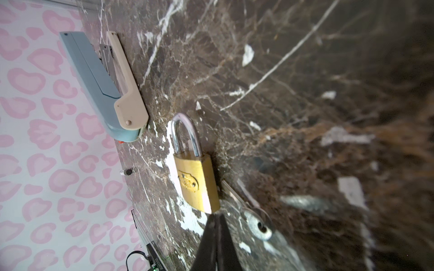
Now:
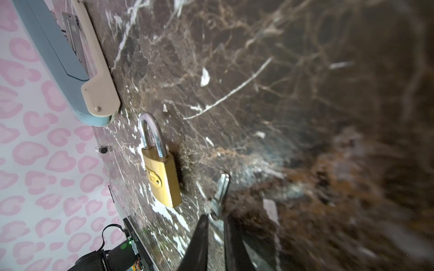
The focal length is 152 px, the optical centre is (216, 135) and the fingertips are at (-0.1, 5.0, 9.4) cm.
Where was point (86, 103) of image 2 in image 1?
[118, 118]
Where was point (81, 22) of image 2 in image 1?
[114, 50]
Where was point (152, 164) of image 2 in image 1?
[187, 167]
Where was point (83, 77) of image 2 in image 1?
[116, 95]
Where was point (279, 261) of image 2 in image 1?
[372, 265]
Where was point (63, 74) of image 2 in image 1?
[99, 94]
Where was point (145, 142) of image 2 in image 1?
[177, 146]
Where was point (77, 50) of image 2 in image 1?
[111, 74]
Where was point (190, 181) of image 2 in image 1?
[229, 180]
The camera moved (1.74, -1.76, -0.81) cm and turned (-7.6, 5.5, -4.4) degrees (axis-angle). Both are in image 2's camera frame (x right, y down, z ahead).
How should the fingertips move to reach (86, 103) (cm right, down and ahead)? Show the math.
Same point in image 1: (118, 118)
Lens distortion: small
With the camera's turn undone = (118, 118) rotated by (7.6, -5.5, 4.4) degrees = (95, 86)
Shift in y = 86 − 103 = -17 px
Pixels from centre = 86 − 135 = -49 px
Depth = (focal length × move down − pixels from centre × move ahead) ÷ shift = (152 × (-1.76) − (-49) × (-0.81)) ÷ (-17) = (-267.52 − 39.69) ÷ (-17) = -307.21 ÷ (-17) = 18.1 cm
Right of the camera = (x − centre x) × depth ÷ focal length = (86 − 216) × 18.1 ÷ 152 = -15.5 cm
Down from the camera = (y − centre y) × depth ÷ focal length = (103 − 135) × 18.1 ÷ 152 = -3.8 cm
From the fingertips = (right, down, depth) − fingertips = (-15.5, -3.8, 18.1) − (-0.1, 5.0, 9.4) = (-15.4, -8.8, 8.7) cm
Between the fingers? no
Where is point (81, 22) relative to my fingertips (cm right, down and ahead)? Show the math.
Same point in image 1: (114, 50)
Lens distortion: small
With the camera's turn undone = (114, 50) rotated by (7.6, -5.5, 4.4) degrees = (89, 3)
Shift in y = 3 − 22 = -19 px
Pixels from centre = 3 − 135 = -132 px
Depth = (focal length × move down − pixels from centre × move ahead) ÷ shift = (152 × (-1.76) − (-132) × (-0.81)) ÷ (-19) = (-267.52 − 106.92) ÷ (-19) = -374.44 ÷ (-19) = 19.7 cm
Right of the camera ≈ -17.5 cm
Down from the camera ≈ -13.9 cm
From the fingertips = (right, down, depth) − fingertips = (-17.5, -13.9, 19.7) − (-0.1, 5.0, 9.4) = (-17.4, -18.9, 10.3) cm
Between the fingers? no
